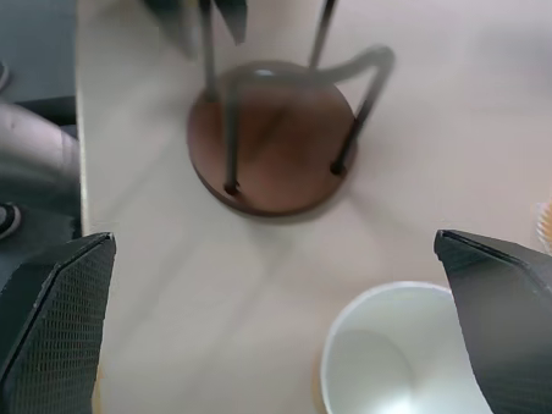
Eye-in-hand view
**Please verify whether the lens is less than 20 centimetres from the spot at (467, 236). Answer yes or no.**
yes

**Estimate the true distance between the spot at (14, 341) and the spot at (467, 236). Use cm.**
around 8.2 centimetres

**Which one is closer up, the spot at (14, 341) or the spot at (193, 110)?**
the spot at (14, 341)

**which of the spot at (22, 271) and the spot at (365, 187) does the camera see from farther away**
the spot at (365, 187)

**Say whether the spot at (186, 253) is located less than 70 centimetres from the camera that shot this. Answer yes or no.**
yes

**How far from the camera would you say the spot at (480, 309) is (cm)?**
around 8.9 centimetres

